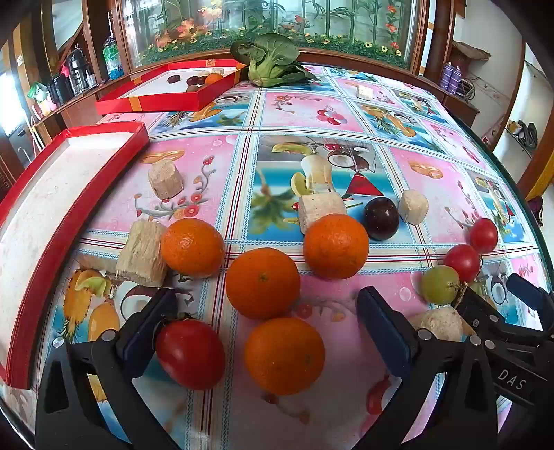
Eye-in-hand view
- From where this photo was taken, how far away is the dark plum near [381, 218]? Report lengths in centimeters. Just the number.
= 12.1
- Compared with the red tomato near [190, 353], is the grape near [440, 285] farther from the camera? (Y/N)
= Y
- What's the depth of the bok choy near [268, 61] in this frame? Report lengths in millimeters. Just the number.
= 277
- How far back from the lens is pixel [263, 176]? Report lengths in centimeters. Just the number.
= 17.1
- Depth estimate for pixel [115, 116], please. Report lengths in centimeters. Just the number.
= 27.4
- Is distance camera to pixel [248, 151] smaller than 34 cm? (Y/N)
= Y
